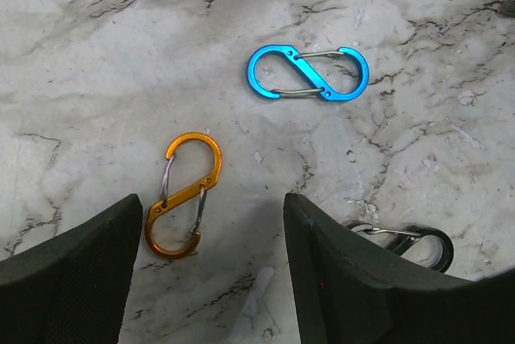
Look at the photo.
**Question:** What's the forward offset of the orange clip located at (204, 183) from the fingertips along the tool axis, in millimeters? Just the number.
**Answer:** 8

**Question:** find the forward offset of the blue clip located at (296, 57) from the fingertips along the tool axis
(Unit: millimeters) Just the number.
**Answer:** 47

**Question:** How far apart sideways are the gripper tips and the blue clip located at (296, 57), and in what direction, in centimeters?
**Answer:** right: 3.4

